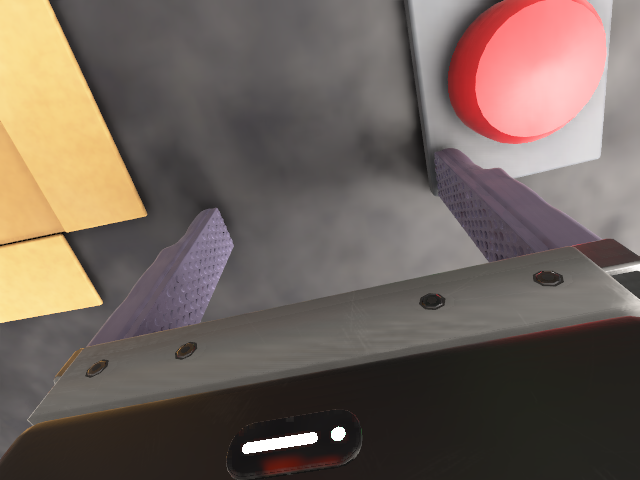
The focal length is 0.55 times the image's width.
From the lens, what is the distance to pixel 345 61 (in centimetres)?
16.5

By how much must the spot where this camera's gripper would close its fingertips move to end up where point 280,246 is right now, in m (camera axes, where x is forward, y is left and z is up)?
(0.024, 0.027, -0.023)

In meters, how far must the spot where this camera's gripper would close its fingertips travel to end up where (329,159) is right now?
0.022

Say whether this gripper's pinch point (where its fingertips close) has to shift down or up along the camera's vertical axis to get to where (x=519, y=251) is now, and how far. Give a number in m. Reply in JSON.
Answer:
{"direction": "down", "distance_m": 0.023}

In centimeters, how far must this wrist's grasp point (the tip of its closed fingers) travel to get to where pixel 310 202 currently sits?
1.5

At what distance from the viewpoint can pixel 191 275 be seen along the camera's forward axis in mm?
143

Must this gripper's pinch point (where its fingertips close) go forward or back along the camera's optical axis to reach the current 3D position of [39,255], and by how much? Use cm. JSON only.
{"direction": "forward", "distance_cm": 2.4}

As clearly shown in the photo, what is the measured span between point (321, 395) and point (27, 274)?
237 mm

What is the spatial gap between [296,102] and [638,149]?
172 millimetres

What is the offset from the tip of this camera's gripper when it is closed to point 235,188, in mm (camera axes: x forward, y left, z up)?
(9, 49, 8)

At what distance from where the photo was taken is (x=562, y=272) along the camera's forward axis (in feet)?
0.214

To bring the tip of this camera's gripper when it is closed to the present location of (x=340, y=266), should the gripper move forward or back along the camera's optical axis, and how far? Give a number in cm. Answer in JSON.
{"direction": "forward", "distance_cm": 2.9}

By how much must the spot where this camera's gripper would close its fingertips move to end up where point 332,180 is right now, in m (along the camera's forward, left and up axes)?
(0.006, -0.003, 0.012)

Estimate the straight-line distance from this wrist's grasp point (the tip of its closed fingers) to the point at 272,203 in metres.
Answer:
0.032

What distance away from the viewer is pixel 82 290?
0.219 metres

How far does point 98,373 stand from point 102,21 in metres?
0.160

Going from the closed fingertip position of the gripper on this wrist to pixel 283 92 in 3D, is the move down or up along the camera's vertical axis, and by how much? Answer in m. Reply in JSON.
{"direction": "up", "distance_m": 0.051}

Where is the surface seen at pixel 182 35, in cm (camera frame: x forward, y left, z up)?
(16.2, 6.2, 9.2)

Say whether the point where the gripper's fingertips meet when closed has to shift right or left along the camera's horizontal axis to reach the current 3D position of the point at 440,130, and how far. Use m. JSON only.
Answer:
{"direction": "right", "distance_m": 0.053}

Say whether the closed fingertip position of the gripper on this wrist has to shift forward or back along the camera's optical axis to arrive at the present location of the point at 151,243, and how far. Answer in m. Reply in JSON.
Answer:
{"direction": "forward", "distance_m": 0.026}
